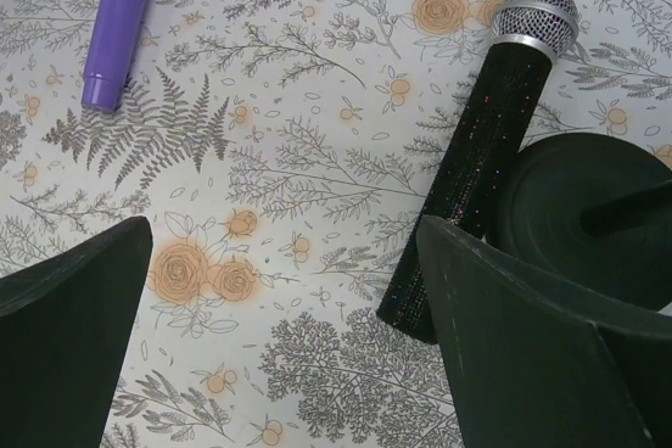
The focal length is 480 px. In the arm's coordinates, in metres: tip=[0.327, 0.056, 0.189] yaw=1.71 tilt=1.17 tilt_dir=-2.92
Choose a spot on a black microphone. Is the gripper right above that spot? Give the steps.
Black microphone: pixel (470, 185)
Spot straight below the gripper: (338, 269)
Offset right in the image ≈ 0.082 m
Offset up in the image ≈ 0.044 m
Image right, in the arm's axes = (cos(yaw), sin(yaw)) = (cos(1.71), sin(1.71)) = (-0.139, 0.990)
Image up, in the arm's axes = (-sin(yaw), cos(yaw)) = (-0.990, -0.139)
Move = offset right * image right + offset up * image up = 0.082 * (-0.139, 0.990) + 0.044 * (-0.990, -0.139) = (-0.055, 0.075) m
Goal = tip + move = (0.327, 0.056) + (-0.055, 0.075) = (0.272, 0.131) m
Length of the move = sqrt((-0.055)^2 + 0.075^2) = 0.093 m
Lined up (within 0.02 m)? 0.093 >= 0.02, so no
